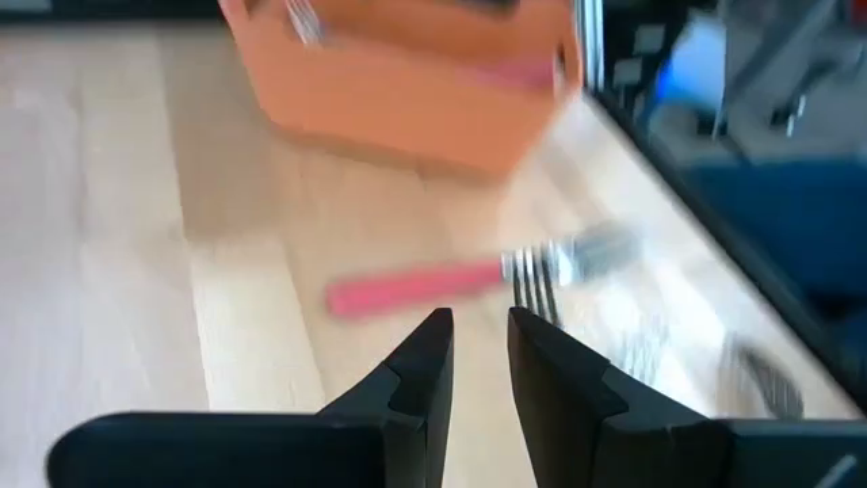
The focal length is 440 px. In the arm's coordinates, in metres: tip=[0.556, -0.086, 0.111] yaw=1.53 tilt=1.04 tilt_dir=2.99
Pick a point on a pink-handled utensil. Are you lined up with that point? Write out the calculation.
Pink-handled utensil: pixel (583, 256)
Spot straight below the gripper: (413, 445)
Offset right in the picture ≈ 0.105 m
Offset up in the picture ≈ 0.118 m
Picture right, in the arm's axes = (cos(yaw), sin(yaw)) = (cos(1.53), sin(1.53)) = (0.041, 0.999)
Picture up, in the arm's axes = (-sin(yaw), cos(yaw)) = (-0.999, 0.041)
Move = offset right × picture right + offset up × picture up = 0.105 × (0.041, 0.999) + 0.118 × (-0.999, 0.041) = (-0.114, 0.110) m
Goal = tip + move = (0.556, -0.086) + (-0.114, 0.110) = (0.442, 0.024) m
Length of the move = √((-0.114)² + 0.110²) = 0.158 m
Lined up (within 0.02 m)? 0.158 ≥ 0.02, so no
